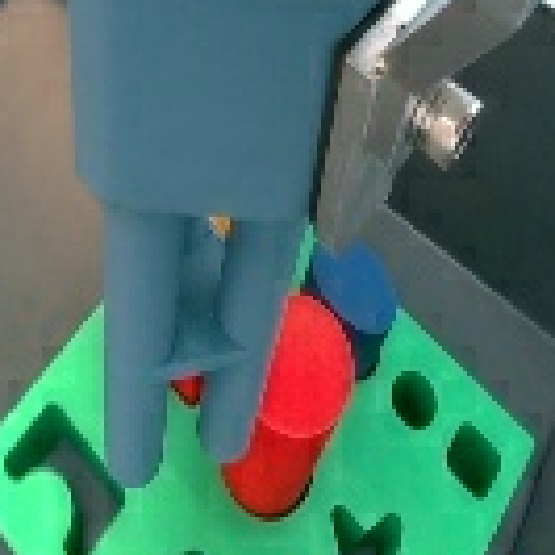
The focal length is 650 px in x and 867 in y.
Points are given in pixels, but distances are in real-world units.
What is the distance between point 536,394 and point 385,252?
12.1 cm

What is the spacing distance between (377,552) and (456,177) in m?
0.192

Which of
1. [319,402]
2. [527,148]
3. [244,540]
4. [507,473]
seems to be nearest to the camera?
[319,402]

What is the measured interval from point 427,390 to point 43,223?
0.273 m

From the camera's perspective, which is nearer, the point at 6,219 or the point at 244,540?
the point at 244,540

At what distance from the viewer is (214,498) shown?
0.358 metres

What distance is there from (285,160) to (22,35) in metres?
0.456

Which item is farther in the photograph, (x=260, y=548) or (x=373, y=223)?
(x=373, y=223)

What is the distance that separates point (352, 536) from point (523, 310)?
0.192m

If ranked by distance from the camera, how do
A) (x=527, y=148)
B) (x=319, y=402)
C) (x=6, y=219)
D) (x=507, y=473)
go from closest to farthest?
(x=319, y=402) → (x=507, y=473) → (x=527, y=148) → (x=6, y=219)

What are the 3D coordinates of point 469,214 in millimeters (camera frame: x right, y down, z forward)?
(131, -33, 467)

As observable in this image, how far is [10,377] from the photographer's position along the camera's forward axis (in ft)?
1.350

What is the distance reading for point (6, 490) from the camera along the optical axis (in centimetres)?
34.1

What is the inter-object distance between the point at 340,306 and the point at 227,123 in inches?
9.37

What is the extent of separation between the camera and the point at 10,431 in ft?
1.150

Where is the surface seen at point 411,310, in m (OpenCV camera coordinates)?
(0.092, 0.017, 0.475)

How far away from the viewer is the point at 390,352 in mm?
404

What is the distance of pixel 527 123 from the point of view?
0.409 metres

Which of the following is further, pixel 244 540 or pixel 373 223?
pixel 373 223

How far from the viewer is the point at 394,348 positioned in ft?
1.332

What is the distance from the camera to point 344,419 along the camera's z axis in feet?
1.262

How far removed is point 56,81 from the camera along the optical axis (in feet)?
1.639

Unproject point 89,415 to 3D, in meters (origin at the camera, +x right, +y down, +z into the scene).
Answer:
(-0.106, 0.058, 0.362)
